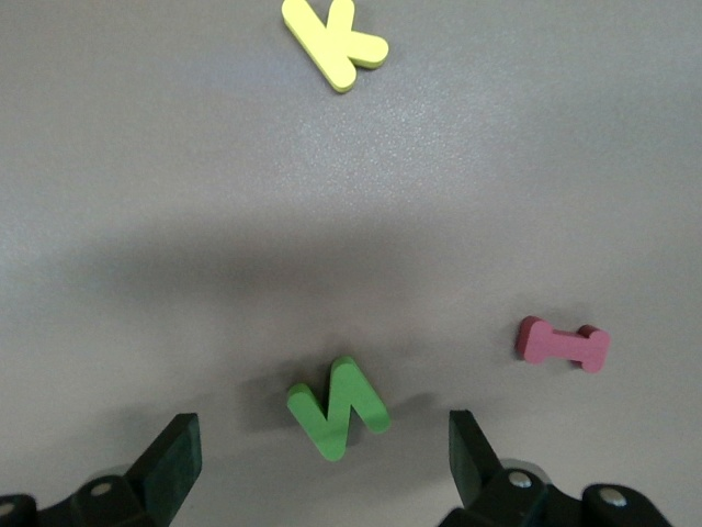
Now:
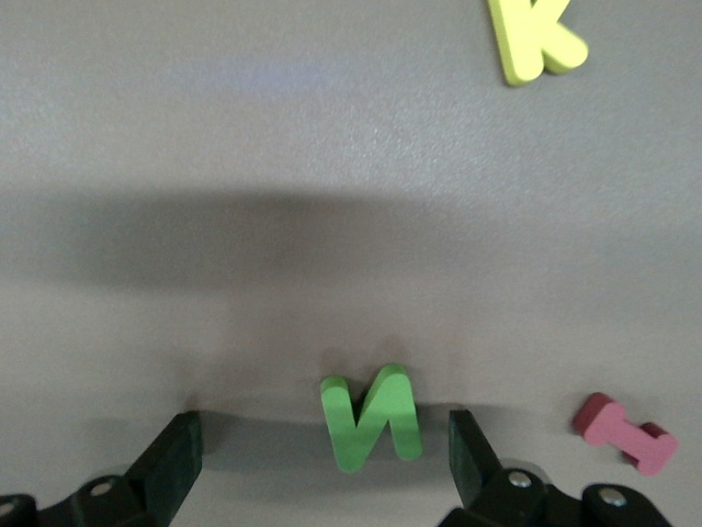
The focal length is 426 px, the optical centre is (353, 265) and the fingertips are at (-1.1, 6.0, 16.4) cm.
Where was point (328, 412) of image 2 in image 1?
[299, 415]
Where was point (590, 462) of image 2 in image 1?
[542, 381]
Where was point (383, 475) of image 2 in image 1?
[366, 451]
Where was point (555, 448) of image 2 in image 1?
[507, 380]
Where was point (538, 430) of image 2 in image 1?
[486, 369]
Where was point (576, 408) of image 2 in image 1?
[514, 337]
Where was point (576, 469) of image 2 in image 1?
[532, 391]
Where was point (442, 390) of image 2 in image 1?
[389, 362]
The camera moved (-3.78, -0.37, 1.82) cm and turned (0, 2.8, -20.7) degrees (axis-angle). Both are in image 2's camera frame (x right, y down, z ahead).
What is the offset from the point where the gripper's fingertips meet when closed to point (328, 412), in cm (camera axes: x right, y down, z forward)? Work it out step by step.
Match in image 1: (299, 415)
Lens distortion: small
With the camera's turn undone = (299, 415) rotated by (0, -2.8, 20.7) degrees = (228, 384)
Parallax in x = 228 - 328 = -100 px
Pixels from centre = 228 - 353 = -125 px
Depth = (focal length · move right - pixels from centre · move ahead) / parallax = (426 · (-3.78) - (-125) · 1.82) / (-100) = (-1610.28 - (-227.5)) / (-100) = -1382.78 / (-100) = 13.8 cm
Right of the camera = (x - centre x) · depth / focal length = (328 - 353) · 13.8 / 426 = -0.8 cm
Down from the camera = (y - centre y) · depth / focal length = (412 - 265) · 13.8 / 426 = 4.8 cm
Offset = (right, down, depth) - fingertips = (-0.8, 4.8, 13.8) - (-1.1, 6.0, 16.4) = (0.3, -1.2, -2.6) cm
Between the fingers? maybe
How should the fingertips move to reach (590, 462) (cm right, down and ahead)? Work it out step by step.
Match in image 1: (542, 381)
Lens distortion: small
With the camera's turn undone = (542, 381) rotated by (0, -2.8, 20.7) degrees = (466, 434)
Parallax in x = 466 - 590 = -124 px
Pixels from centre = 466 - 353 = 113 px
Depth = (focal length · move right - pixels from centre · move ahead) / parallax = (426 · (-3.78) - 113 · 1.82) / (-124) = (-1610.28 - 205.66) / (-124) = -1815.94 / (-124) = 14.6 cm
Right of the camera ≈ 8.2 cm
Down from the camera ≈ 6.9 cm
Offset = (right, down, depth) - fingertips = (8.2, 6.9, 14.6) - (-1.1, 6.0, 16.4) = (9.3, 0.9, -1.8) cm
Between the fingers? no
